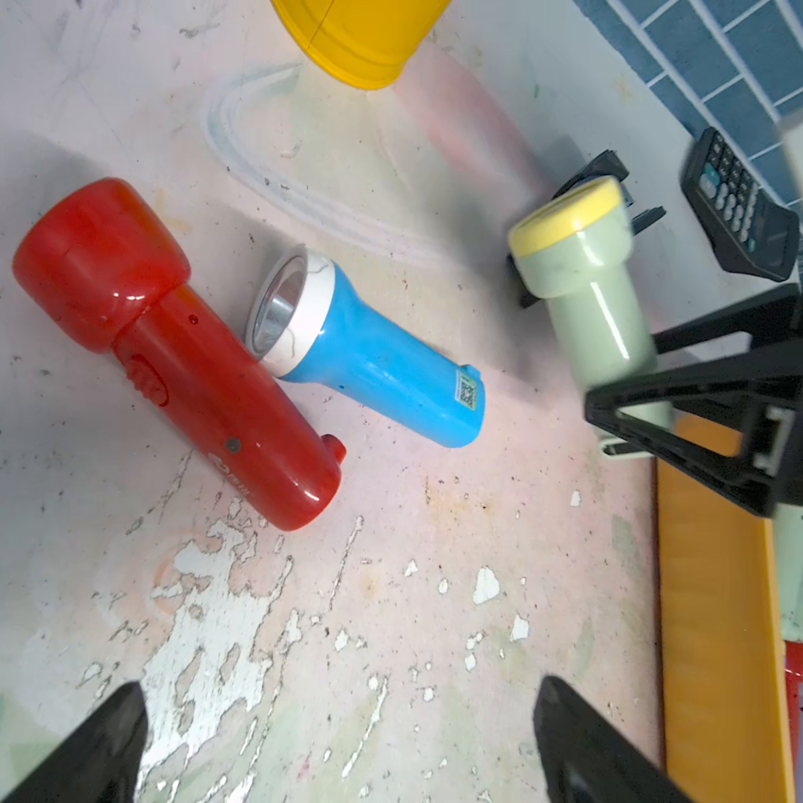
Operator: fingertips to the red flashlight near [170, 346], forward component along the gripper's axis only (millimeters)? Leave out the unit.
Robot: 77
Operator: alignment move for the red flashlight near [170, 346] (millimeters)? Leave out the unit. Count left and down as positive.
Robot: [54, -45]
